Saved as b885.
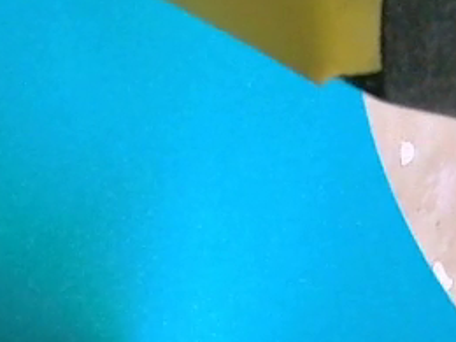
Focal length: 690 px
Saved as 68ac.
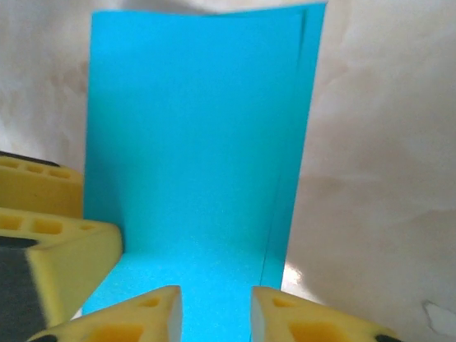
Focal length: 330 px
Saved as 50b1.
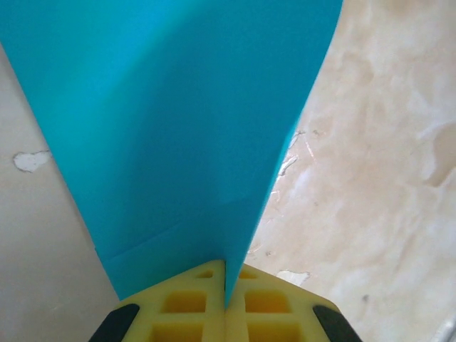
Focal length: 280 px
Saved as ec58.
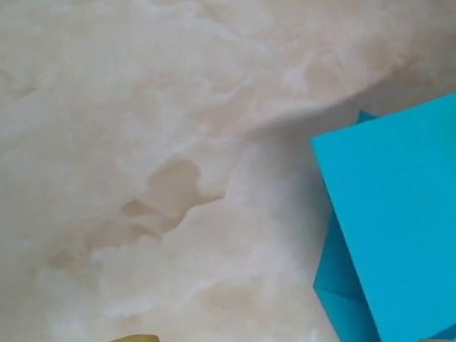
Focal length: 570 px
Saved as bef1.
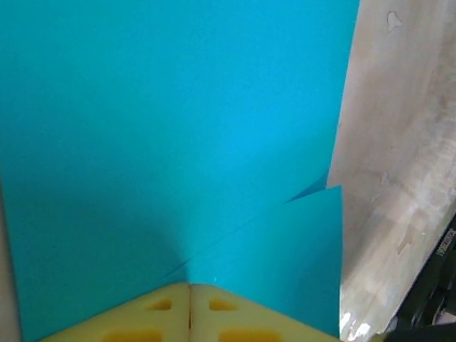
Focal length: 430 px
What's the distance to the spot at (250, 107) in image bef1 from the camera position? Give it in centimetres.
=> about 9.8 cm
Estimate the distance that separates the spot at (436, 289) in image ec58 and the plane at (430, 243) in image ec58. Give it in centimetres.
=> about 2.0 cm
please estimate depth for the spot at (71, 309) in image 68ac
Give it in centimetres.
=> about 10.8 cm
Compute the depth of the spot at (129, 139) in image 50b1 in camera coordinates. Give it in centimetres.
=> about 8.2 cm
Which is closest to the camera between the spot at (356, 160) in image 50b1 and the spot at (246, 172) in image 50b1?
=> the spot at (246, 172) in image 50b1
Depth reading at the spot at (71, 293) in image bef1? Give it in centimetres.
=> about 7.0 cm
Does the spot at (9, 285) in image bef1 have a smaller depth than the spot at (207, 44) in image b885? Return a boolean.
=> true
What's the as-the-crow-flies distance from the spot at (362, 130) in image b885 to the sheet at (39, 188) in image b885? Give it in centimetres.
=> about 7.0 cm
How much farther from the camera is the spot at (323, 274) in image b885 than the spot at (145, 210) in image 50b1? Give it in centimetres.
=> 4.1 cm
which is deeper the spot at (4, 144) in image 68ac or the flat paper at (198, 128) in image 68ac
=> the spot at (4, 144) in image 68ac
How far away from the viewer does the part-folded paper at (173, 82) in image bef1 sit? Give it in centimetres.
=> about 7.7 cm
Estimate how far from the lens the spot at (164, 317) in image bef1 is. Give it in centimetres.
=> about 7.6 cm
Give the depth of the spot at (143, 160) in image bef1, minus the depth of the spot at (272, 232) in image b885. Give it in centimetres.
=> -3.6 cm
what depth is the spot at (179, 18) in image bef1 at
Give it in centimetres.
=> about 7.3 cm
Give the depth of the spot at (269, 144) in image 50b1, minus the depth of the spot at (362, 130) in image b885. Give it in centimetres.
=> -3.8 cm
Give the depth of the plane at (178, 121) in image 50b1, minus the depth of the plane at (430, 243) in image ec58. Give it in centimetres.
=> -15.9 cm
